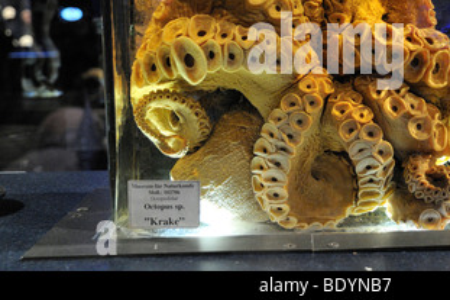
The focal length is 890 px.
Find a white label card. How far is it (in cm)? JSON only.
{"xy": [164, 203], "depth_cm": 88.4}
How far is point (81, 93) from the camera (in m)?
1.485
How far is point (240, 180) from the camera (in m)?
0.897
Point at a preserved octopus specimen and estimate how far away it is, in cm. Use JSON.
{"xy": [313, 109], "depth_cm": 85.4}
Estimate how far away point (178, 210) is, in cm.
88.2
